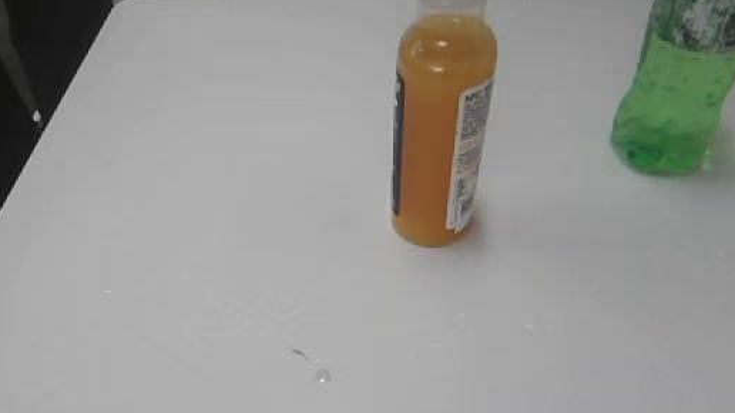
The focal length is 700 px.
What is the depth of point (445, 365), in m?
0.40
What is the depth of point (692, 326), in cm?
40.0
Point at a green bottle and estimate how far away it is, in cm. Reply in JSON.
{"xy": [684, 70], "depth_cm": 41.3}
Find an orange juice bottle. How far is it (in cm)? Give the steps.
Pixel: (442, 127)
Endpoints: (395, 105), (489, 111)
Size in pixels = sqrt((489 - 395)^2 + (111 - 105)^2) = 94 px
Actual size: about 4.9 cm
Depth = focal length * actual size / size in pixels = 700 * 4.9 / 94 = 36.5 cm
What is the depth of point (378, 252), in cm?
45.2
